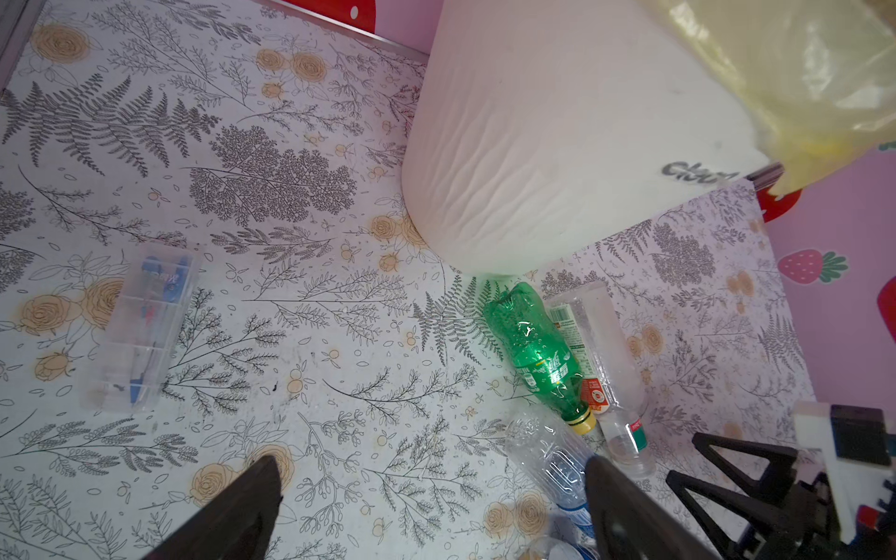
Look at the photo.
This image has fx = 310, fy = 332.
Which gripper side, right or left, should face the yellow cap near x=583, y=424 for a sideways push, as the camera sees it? right
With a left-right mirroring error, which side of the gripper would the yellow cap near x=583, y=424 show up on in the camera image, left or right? left
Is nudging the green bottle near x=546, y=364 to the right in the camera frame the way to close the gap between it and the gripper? no
